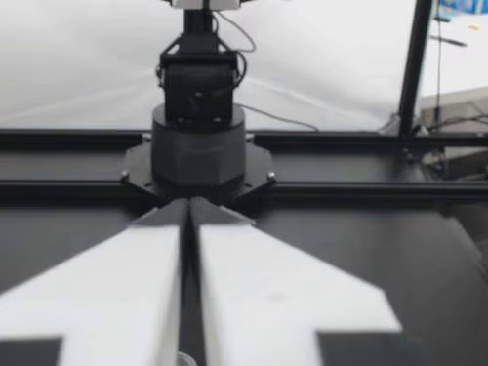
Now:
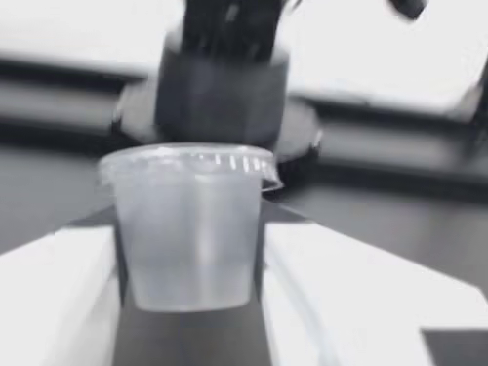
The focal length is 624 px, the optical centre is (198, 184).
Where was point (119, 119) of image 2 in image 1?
[127, 175]
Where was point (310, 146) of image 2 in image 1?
[269, 179]
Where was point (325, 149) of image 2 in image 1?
[283, 177]
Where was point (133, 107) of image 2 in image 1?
[135, 166]
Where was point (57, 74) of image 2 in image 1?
[74, 139]
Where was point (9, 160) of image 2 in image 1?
[54, 219]
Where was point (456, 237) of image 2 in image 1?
[374, 237]
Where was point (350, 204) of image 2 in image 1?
[300, 221]
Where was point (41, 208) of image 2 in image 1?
[84, 253]
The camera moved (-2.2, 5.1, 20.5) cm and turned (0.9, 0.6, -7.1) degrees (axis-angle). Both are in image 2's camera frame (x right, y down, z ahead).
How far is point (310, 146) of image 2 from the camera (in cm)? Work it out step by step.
In image 1: (269, 179)
Lens distortion: small
Corrected for the turn = (269, 179) rotated by (-0.9, -0.6, 7.1) degrees = (262, 197)
Disparity in y = 197 − 146 = 51 px
Pixels from centre = 197 − 184 = 13 px
Depth = (focal length × move down − pixels from centre × move ahead) ÷ disparity = (624 × 5.1 − 13 × 20.5) ÷ 51 = (3182.4 − 266.5) ÷ 51 = 2915.9 ÷ 51 = 57.2 cm
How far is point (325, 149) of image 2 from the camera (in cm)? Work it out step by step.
In image 1: (283, 177)
Lens distortion: small
Corrected for the turn = (283, 177) rotated by (-0.9, -0.6, 7.1) degrees = (276, 197)
Disparity in x = 276 − 325 = -49 px
Pixels from centre = 276 − 198 = 78 px
Depth = (focal length × move right − pixels from centre × move ahead) ÷ disparity = (624 × (-2.2) − 78 × 20.5) ÷ (-49) = (-1372.8 − 1599) ÷ (-49) = -2971.8 ÷ (-49) = 60.6 cm
